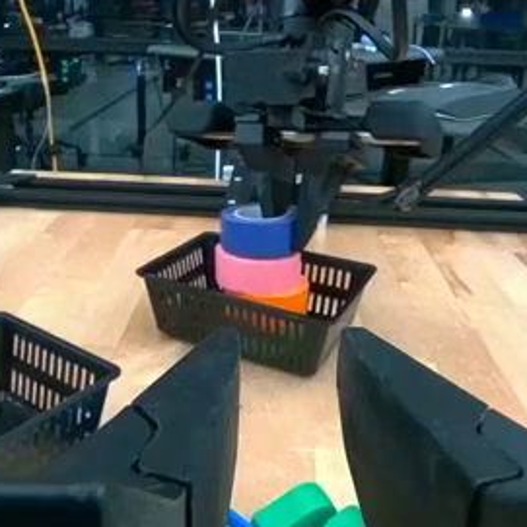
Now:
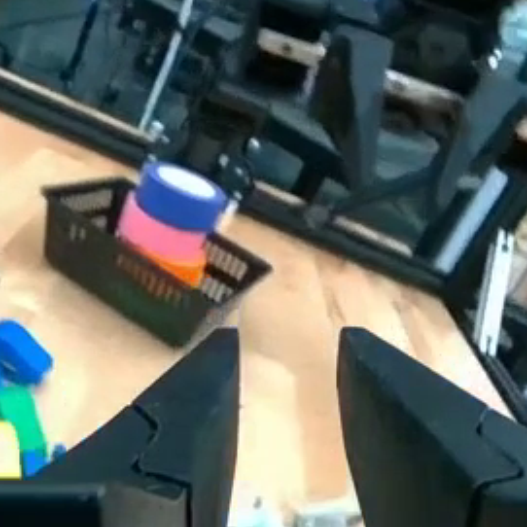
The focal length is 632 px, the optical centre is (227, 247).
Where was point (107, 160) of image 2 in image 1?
[192, 219]
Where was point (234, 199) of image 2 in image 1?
[322, 211]
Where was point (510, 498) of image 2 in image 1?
on the gripper
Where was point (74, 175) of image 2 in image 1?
[165, 246]
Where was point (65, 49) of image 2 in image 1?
[129, 128]
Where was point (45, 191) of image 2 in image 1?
[140, 272]
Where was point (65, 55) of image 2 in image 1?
[131, 133]
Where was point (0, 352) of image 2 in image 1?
hidden
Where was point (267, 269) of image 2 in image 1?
[370, 269]
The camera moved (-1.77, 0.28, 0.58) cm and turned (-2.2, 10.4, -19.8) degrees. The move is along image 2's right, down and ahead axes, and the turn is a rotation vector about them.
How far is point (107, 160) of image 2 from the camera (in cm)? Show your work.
Match in image 1: (192, 219)
Lens distortion: small
Without the rotation = (192, 219) rotated by (2.2, -10.4, 19.8) degrees = (93, 163)
Shift in x = 93 - 107 = -14 px
Pixels from centre = 93 - 227 = -134 px
Depth = (focal length * move right - pixels from centre * move ahead) / shift = (632 * (-1.77) - (-134) * 0.58) / (-14) = (-1118.64 - (-77.72)) / (-14) = -1040.92 / (-14) = 74.4 cm
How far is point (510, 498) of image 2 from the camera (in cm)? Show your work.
Match in image 1: it moves with the camera, so can't triangulate
Depth by eye: about 5.4 cm
